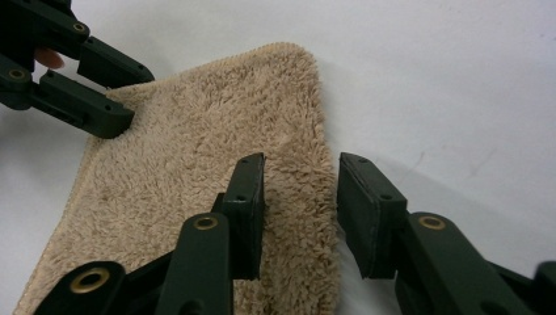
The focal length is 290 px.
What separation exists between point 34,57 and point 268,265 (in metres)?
0.178

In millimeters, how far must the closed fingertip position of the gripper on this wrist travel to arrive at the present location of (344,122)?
37

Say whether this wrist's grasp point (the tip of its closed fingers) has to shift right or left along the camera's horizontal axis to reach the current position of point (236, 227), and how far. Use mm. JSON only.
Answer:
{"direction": "left", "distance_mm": 19}

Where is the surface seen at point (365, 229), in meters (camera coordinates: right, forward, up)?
(0.023, 0.073, -0.018)

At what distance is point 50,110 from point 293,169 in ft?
0.401

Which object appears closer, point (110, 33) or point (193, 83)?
point (193, 83)

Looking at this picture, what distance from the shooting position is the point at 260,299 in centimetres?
9.5

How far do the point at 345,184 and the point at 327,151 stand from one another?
0.079ft

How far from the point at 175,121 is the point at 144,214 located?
46mm

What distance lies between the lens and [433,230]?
6.3 cm

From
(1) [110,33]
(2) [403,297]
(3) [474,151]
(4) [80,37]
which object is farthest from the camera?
(1) [110,33]

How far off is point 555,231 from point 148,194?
14.1 cm

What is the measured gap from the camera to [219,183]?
10.2cm

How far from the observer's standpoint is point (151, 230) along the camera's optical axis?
10.0 cm

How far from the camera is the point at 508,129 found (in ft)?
0.362

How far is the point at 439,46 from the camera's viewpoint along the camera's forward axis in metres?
0.137

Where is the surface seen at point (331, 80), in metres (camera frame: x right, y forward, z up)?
(0.027, 0.146, 0.039)

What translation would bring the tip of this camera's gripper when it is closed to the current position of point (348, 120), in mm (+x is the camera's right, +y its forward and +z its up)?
(24, 20, 24)

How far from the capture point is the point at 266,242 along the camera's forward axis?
94mm

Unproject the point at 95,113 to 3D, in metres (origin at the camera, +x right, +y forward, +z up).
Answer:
(-0.088, 0.136, 0.021)

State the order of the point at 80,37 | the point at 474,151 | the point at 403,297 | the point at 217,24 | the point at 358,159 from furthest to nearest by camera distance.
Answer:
the point at 217,24, the point at 80,37, the point at 474,151, the point at 358,159, the point at 403,297

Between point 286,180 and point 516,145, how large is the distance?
8.8 centimetres

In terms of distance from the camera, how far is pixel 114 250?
0.324ft

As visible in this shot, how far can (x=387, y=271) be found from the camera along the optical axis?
0.235 feet

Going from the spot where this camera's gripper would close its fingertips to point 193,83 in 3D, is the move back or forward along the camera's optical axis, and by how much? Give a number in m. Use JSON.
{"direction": "forward", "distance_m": 0.026}

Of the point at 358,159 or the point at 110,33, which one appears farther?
the point at 110,33

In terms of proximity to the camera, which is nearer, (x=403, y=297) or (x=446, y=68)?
(x=403, y=297)
